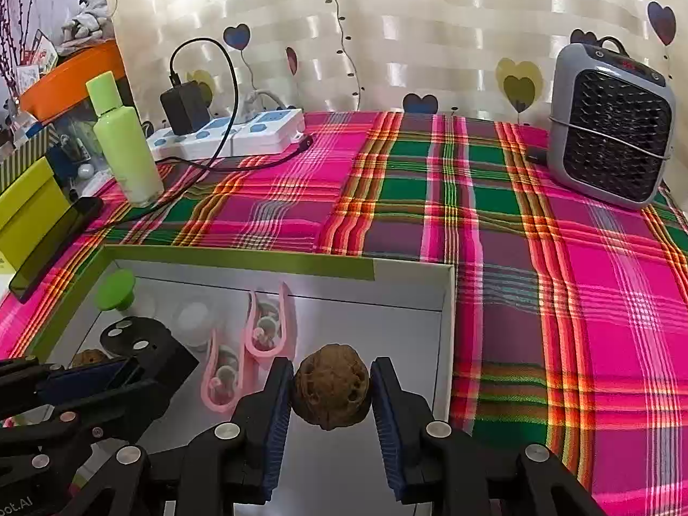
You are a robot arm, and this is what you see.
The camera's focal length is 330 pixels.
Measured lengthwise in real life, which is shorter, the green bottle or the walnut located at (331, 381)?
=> the walnut
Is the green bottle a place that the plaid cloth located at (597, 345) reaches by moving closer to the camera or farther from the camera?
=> farther
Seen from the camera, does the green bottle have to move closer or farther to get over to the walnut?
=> closer
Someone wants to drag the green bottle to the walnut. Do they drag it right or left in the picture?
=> right
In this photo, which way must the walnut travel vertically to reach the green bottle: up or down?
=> up
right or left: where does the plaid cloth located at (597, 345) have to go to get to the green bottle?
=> left
